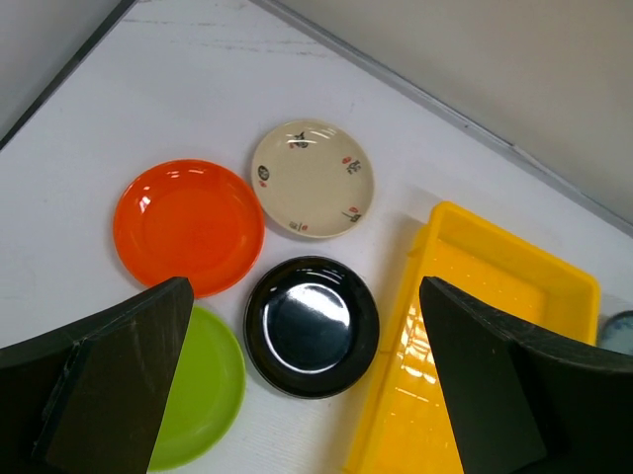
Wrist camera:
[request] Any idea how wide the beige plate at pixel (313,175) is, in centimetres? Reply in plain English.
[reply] The real width of the beige plate at pixel (313,175) is roughly 15.1 centimetres.
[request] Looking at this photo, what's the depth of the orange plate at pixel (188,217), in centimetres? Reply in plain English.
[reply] The distance from the camera to the orange plate at pixel (188,217) is 41.5 centimetres.
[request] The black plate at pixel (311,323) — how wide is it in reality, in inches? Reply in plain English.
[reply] The black plate at pixel (311,323) has a width of 5.8 inches.
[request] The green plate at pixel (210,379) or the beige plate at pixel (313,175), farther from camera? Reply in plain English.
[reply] Of the green plate at pixel (210,379) and the beige plate at pixel (313,175), the one farther from the camera is the beige plate.
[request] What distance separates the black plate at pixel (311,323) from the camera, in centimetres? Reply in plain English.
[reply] The z-distance from the camera to the black plate at pixel (311,323) is 42.2 centimetres.
